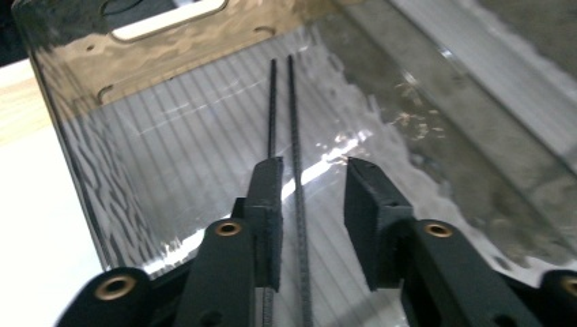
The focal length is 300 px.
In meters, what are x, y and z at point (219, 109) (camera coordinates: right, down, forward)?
(-0.051, -0.040, 0.220)

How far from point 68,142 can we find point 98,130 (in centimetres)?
7.1

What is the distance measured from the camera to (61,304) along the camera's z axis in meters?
0.165

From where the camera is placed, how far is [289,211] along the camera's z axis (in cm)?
19.1

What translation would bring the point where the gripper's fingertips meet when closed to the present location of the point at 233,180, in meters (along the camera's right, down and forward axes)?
(-0.047, 0.004, 0.085)

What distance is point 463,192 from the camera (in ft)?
0.616

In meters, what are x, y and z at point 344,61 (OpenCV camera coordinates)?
(0.043, -0.077, 0.225)

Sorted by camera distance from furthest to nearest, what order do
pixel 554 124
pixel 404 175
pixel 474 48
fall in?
pixel 474 48, pixel 554 124, pixel 404 175

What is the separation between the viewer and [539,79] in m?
0.250

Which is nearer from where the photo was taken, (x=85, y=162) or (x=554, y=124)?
(x=85, y=162)

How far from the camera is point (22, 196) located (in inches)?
7.38

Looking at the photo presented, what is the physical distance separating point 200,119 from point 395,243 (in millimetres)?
175

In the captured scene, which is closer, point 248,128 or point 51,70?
point 51,70

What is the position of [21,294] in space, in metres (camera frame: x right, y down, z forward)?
(-0.151, 0.074, 0.166)

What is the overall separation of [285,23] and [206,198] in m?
0.159

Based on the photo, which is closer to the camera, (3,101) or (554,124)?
(3,101)

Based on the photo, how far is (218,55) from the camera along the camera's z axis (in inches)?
9.45

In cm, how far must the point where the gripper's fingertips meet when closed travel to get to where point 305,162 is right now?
9.3

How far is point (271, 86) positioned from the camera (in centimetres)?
22.9

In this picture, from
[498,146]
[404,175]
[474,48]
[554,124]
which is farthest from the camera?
[474,48]

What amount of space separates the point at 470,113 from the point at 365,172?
101mm

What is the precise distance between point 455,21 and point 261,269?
302mm

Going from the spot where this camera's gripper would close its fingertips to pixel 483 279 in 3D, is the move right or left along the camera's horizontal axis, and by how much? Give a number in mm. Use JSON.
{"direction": "right", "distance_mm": 26}

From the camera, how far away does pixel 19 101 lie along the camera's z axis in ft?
0.697

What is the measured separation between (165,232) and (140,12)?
0.152 m

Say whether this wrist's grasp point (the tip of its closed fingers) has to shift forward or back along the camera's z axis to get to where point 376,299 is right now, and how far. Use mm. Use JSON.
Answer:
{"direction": "forward", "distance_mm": 60}

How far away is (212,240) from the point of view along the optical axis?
67 millimetres
